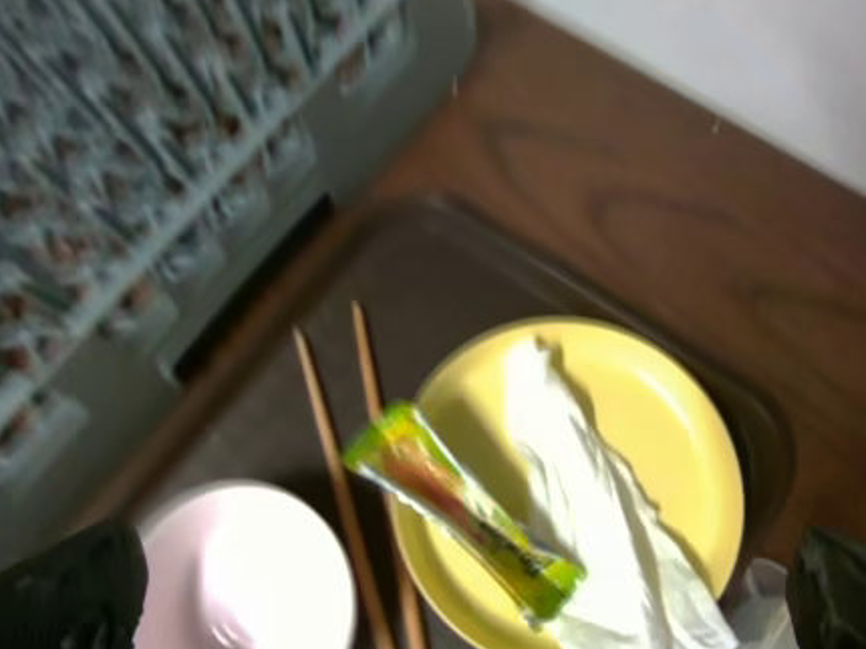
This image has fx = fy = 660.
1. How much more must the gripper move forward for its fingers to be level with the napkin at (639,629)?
0.157 meters
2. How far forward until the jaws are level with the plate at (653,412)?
0.252 meters
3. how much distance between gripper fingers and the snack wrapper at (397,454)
0.255 meters
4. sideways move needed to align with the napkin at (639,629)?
right: 0.087 meters
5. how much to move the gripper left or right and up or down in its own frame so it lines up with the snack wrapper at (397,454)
left: 0.033 meters; down: 0.129 meters
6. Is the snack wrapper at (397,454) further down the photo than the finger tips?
no
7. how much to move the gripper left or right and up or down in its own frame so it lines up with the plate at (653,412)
right: 0.111 meters; down: 0.123 meters
